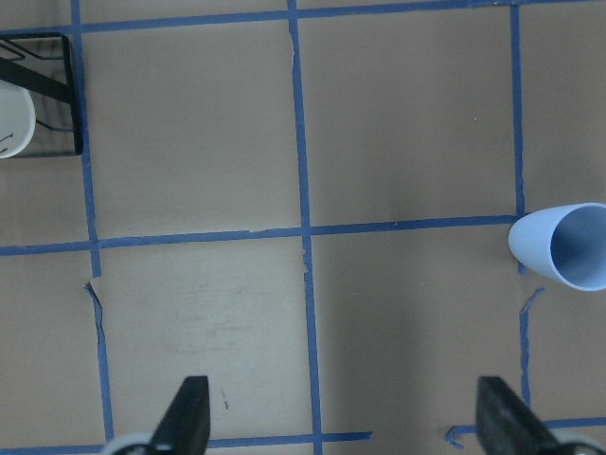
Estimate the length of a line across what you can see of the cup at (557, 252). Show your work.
True span ~ 6.8 cm
Endpoints: (557, 207), (557, 281)
Span in the image = 281 - 207 = 74 px
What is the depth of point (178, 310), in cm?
49.8
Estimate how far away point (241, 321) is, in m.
0.498
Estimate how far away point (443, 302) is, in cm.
49.5
